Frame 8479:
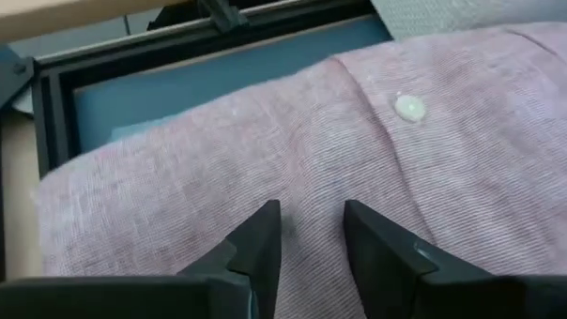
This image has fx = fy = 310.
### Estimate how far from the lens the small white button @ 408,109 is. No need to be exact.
128mm

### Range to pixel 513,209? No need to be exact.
109mm

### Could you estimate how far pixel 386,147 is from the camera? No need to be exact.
119mm

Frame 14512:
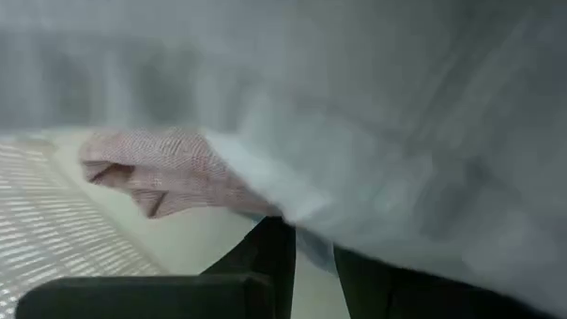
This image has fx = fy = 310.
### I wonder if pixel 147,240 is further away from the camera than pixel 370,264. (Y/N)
Y

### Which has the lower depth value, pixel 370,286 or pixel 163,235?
Pixel 370,286

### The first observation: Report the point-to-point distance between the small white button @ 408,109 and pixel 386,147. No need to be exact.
23mm

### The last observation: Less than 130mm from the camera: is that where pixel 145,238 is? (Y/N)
N

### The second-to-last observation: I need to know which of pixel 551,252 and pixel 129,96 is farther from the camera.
Pixel 129,96

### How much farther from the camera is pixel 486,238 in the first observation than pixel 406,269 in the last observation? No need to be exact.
43mm

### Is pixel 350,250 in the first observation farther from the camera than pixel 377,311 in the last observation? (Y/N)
Y

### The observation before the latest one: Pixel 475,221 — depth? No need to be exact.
105mm

